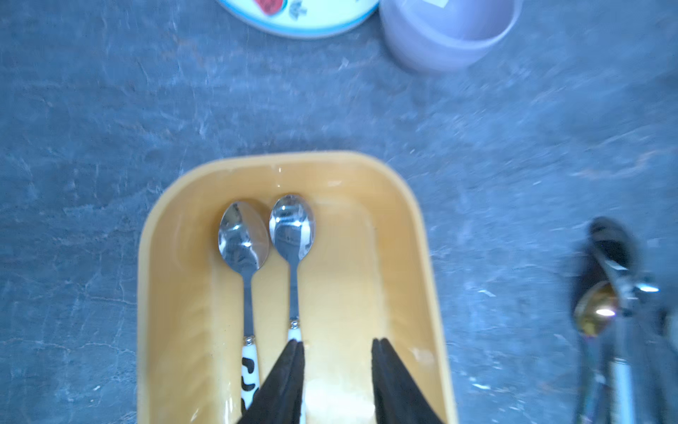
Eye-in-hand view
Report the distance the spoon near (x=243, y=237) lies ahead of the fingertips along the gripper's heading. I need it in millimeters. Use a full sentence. Counting only the direction the gripper points, the spoon near (x=243, y=237) is ahead of the jaw tips by 93 mm.
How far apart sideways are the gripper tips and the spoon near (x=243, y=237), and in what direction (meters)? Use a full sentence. The arm's lateral step to align the jaws with the spoon near (x=243, y=237) is 0.071 m left.
